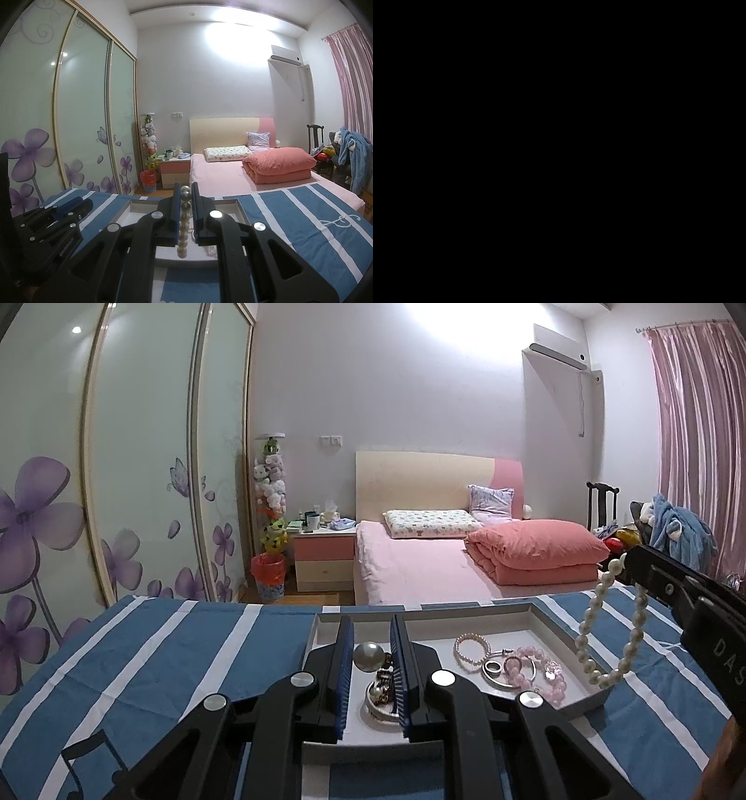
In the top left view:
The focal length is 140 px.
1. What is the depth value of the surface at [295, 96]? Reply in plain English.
By my estimate, the surface at [295, 96] is 2.02 meters from the camera.
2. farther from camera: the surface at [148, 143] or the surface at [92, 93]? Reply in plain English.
Between the surface at [148, 143] and the surface at [92, 93], the greater distance from the camera belongs to the surface at [148, 143].
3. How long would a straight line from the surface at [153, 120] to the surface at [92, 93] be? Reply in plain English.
The vector from the surface at [153, 120] to the surface at [92, 93] has a length of 1.22 meters.
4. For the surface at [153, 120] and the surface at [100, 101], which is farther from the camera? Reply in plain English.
Between the surface at [153, 120] and the surface at [100, 101], the more distant from the lens is the surface at [153, 120].
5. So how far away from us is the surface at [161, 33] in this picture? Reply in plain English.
By my estimate, the surface at [161, 33] is 1.97 meters from the camera.
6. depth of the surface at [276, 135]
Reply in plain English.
The estimated depth of the surface at [276, 135] from the camera is 2.19 meters.
